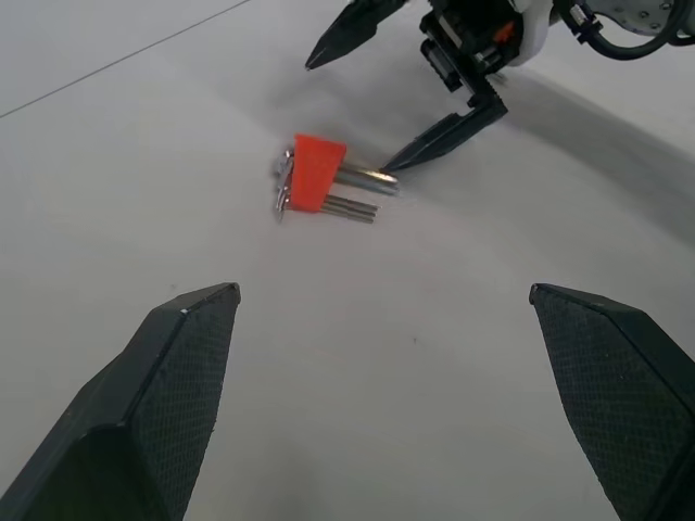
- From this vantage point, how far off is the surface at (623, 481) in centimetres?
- 7.0 cm
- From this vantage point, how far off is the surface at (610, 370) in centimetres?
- 7.4 cm
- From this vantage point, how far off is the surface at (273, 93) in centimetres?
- 26.4 cm
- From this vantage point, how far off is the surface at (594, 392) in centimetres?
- 7.9 cm
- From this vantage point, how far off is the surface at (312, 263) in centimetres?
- 20.2 cm
